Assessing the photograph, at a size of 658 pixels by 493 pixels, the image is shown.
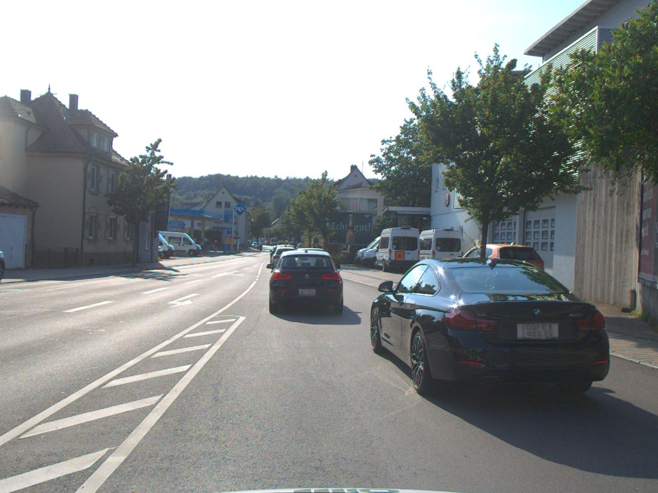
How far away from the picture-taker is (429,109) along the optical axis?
19446mm

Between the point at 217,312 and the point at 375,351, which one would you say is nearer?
the point at 375,351

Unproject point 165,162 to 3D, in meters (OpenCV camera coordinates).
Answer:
(-10.56, -5.15, 42.65)

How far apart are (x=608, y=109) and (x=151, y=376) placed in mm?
8546

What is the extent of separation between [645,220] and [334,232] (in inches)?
1648

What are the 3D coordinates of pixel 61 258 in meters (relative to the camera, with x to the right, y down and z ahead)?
(-16.12, 0.69, 39.63)

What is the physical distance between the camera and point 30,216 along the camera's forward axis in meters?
33.6

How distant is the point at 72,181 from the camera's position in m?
39.7

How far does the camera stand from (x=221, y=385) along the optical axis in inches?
285

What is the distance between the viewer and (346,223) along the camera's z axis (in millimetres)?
57094

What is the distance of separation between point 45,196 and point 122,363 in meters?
34.7

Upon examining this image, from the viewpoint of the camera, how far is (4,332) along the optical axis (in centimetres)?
1133

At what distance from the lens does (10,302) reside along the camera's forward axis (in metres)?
17.1

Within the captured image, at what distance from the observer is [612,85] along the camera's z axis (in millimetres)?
10759

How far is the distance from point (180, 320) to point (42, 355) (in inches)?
187

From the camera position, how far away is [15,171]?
38262 millimetres

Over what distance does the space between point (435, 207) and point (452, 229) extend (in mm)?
10504

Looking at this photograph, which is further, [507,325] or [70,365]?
[70,365]

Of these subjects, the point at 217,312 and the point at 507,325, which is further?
the point at 217,312

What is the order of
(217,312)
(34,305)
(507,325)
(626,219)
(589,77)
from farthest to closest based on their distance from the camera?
1. (626,219)
2. (34,305)
3. (217,312)
4. (589,77)
5. (507,325)

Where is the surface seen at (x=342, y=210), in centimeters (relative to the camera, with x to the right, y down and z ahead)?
(115, -298, 5699)

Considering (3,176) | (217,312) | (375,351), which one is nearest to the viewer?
(375,351)

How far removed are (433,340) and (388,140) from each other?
5483cm
